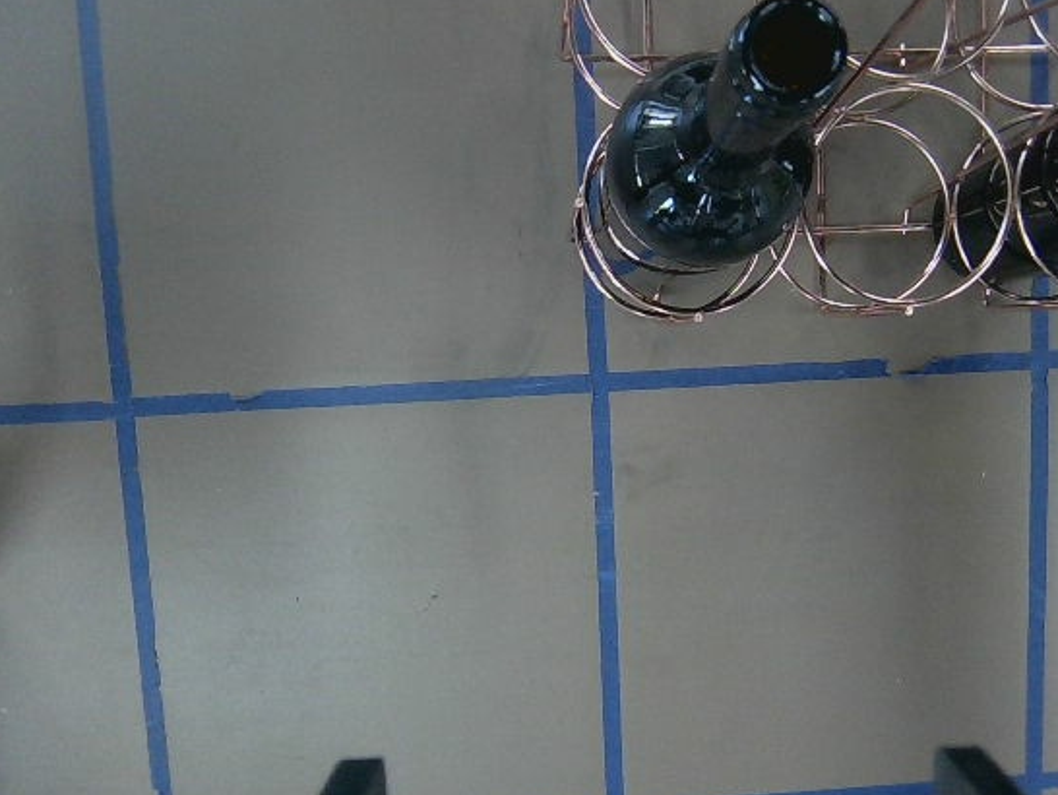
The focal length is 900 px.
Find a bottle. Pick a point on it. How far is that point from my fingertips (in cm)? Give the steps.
Where the fingertips would meet: pixel (655, 772), depth ≈ 16.0 cm
Bottle: pixel (710, 140), depth ≈ 26.6 cm
Forward = object depth - fingertip depth = 26.6 - 16.0 = 10.6 cm
Right of the fingertips ≈ 2.3 cm
Down from the fingertips ≈ -14.8 cm
Total distance = sqrt(forward^2 + right^2 + down^2) = sqrt(10.6^2 + 2.3^2 + (-14.8)^2) = 18.3 cm
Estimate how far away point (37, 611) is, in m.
0.468
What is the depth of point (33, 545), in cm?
46.5
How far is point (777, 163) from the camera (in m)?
0.283
